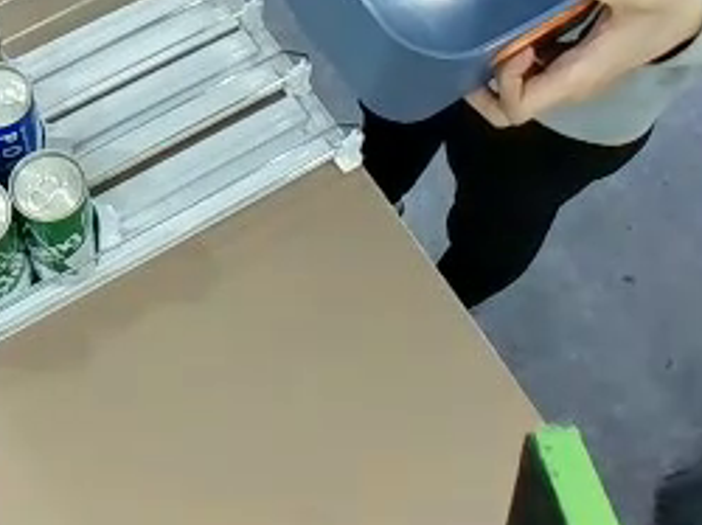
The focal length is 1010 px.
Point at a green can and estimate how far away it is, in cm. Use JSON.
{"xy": [49, 195], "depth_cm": 64.8}
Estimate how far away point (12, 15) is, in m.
0.872
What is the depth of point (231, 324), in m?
0.762
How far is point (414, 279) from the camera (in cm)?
78.4
